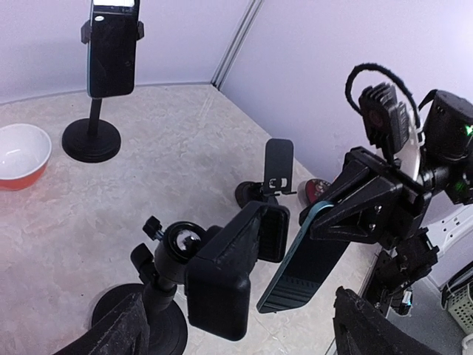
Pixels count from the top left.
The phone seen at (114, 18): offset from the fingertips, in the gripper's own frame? 15.9 cm left, 15.4 cm up and 26.9 cm forward
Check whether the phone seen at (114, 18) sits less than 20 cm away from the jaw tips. no
